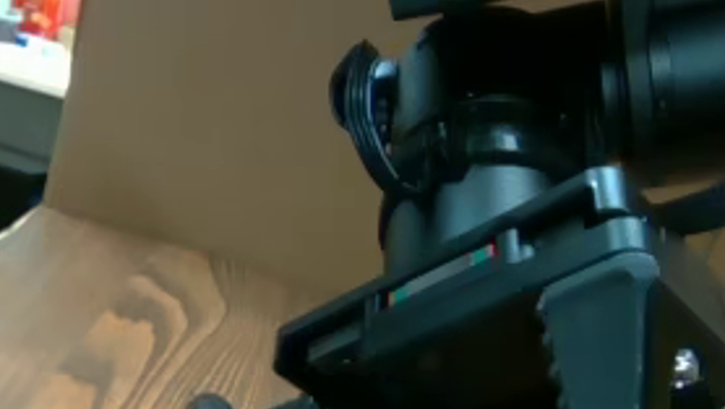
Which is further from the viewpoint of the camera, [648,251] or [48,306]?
[48,306]

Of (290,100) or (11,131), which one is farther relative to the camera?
(11,131)

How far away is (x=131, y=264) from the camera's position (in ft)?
2.714

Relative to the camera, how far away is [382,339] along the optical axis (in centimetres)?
20.4

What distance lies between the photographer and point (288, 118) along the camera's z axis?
2.890 ft

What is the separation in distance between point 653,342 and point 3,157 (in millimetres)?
2340

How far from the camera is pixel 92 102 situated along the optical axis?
88.1cm

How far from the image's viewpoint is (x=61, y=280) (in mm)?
747

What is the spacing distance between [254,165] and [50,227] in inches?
8.82

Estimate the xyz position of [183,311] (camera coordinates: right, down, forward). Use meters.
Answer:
(-0.166, 0.099, 0.767)

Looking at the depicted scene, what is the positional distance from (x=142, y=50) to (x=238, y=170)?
159 mm

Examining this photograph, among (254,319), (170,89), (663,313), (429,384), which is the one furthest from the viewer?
(170,89)

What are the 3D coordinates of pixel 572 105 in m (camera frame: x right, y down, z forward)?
(0.059, -0.028, 0.265)

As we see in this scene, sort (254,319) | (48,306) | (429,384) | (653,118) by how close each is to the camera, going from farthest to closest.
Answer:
(254,319)
(48,306)
(653,118)
(429,384)

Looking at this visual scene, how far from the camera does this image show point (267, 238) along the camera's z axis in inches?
35.94

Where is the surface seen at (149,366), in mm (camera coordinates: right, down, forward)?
(-170, 129, 655)

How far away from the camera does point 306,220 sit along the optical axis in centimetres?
90.7

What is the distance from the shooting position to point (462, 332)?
0.194 meters

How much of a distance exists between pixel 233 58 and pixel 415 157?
0.650m

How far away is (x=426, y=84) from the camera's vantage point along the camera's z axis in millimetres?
268

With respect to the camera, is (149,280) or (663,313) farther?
(149,280)
